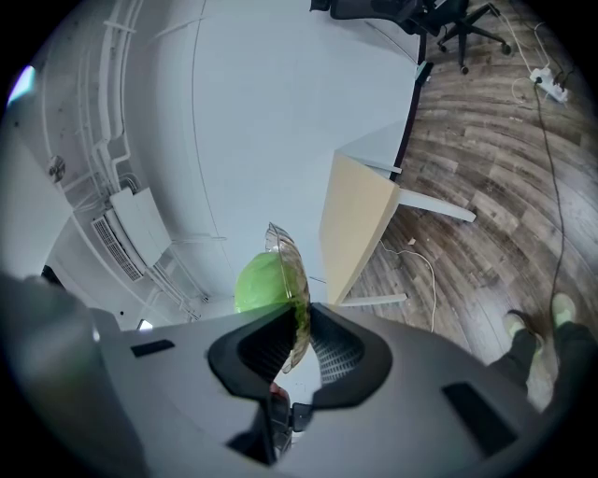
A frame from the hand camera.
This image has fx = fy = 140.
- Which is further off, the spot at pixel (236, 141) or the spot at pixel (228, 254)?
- Ranking the spot at pixel (236, 141) and the spot at pixel (228, 254) by depth, the farther comes out as the spot at pixel (228, 254).
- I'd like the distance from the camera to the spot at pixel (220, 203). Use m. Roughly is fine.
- The spot at pixel (220, 203) sits 1.5 metres from the camera.
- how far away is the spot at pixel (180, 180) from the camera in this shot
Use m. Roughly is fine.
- The z-distance from the camera to the spot at pixel (180, 180) is 1.3 metres.
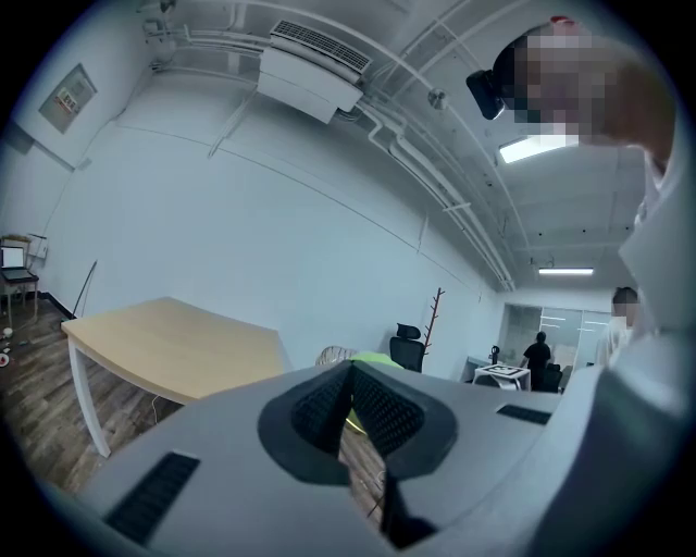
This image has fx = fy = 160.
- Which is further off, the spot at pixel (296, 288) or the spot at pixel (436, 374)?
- Ranking the spot at pixel (296, 288) and the spot at pixel (436, 374) by depth, the farther comes out as the spot at pixel (436, 374).
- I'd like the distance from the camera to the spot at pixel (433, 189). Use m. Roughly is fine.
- The spot at pixel (433, 189) sits 1.7 metres from the camera.
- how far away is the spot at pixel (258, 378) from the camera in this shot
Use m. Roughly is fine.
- The z-distance from the camera to the spot at pixel (258, 378) is 0.6 metres.
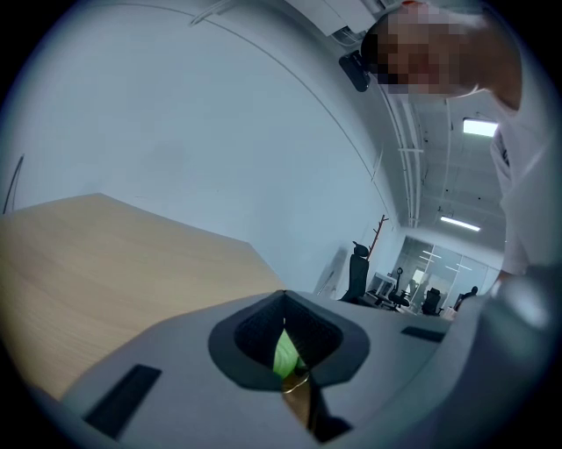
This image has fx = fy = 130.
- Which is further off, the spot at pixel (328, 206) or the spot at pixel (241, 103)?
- Ranking the spot at pixel (328, 206) and the spot at pixel (241, 103) by depth, the farther comes out as the spot at pixel (328, 206).
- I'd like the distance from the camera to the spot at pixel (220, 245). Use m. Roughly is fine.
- The spot at pixel (220, 245) sits 0.6 metres from the camera.
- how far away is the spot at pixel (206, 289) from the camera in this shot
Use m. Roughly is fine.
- The z-distance from the camera to the spot at pixel (206, 289) is 0.3 metres.
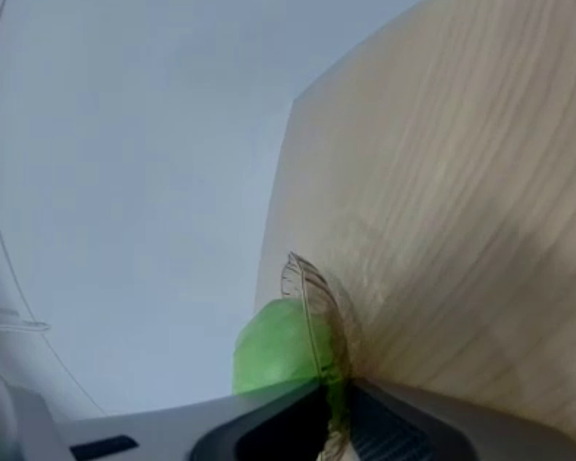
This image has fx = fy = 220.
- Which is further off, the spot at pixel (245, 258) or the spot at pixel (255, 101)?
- Ranking the spot at pixel (245, 258) and the spot at pixel (255, 101) by depth, the farther comes out as the spot at pixel (245, 258).
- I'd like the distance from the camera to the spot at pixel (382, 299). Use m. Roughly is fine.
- The spot at pixel (382, 299) sits 0.1 metres from the camera.
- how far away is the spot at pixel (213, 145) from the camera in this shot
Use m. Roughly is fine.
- The z-distance from the camera to the spot at pixel (213, 145) is 0.8 metres.
